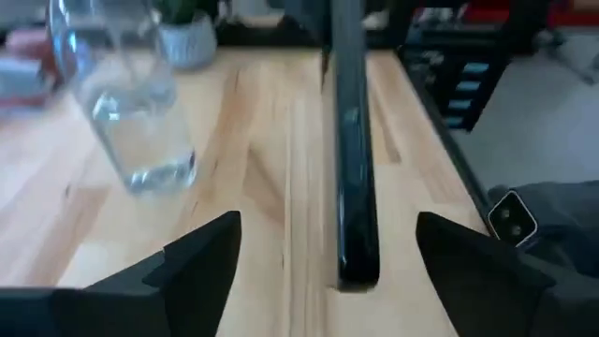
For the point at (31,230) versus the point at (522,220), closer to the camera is the point at (522,220).
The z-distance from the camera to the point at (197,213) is 31 cm.
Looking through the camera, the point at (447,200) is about 33 cm away.
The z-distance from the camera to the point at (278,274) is 26 cm.
